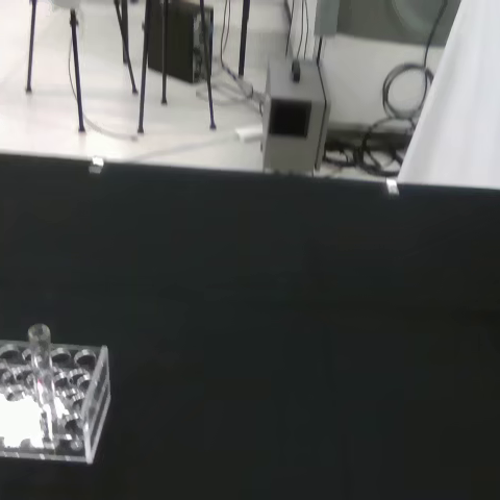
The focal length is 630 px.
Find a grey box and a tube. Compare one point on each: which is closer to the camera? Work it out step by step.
Grey box: at (294, 116), depth ≈ 213.8 cm
Tube: at (40, 360), depth ≈ 54.3 cm
Compare the depths: 54.3 < 213.8
Closer to the camera: tube
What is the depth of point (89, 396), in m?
0.58
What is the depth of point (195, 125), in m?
2.72
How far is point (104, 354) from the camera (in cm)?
62.6
